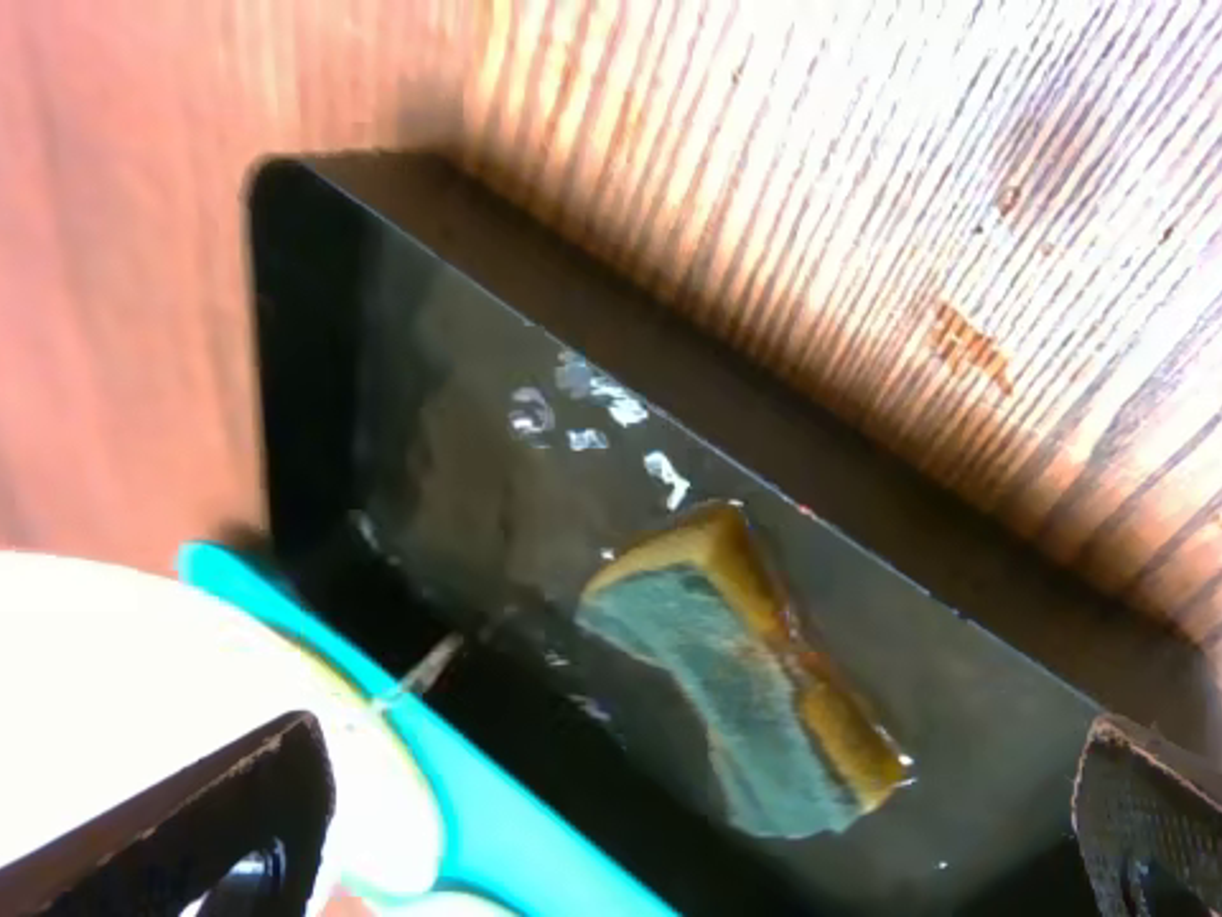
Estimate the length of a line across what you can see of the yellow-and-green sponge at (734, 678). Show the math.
True size ≈ 9.6 cm
Edges: (643, 542), (837, 832)
Size in the image = √((837 − 643)² + (832 − 542)²) = 349 px
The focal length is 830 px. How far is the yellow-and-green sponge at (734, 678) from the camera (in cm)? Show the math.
Depth = focal length × true size ÷ size in the image = 830 × 9.6 ÷ 349 = 22.8 cm
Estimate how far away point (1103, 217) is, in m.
0.149
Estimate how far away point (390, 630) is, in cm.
31.2
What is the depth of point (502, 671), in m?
0.315
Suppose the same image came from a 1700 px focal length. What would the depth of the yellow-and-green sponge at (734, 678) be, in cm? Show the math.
Depth = focal length × true size ÷ size in the image = 1700 × 9.6 ÷ 349 = 46.8 cm
